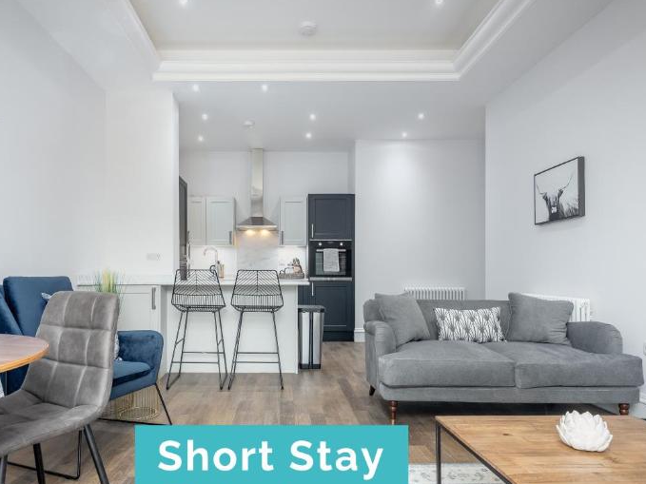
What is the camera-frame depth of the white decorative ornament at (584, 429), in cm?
156.7
